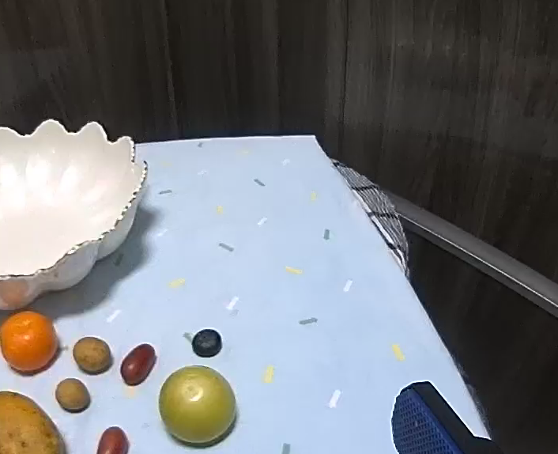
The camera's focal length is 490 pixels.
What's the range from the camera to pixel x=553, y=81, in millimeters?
389 mm or so.

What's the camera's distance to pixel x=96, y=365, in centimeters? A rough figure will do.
31 cm, roughly.

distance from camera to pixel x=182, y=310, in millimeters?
376 mm from the camera.

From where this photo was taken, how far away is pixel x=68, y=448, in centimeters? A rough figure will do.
Roughly 27 cm from the viewpoint.

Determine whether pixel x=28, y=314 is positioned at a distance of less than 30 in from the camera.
Yes

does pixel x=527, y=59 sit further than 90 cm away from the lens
No

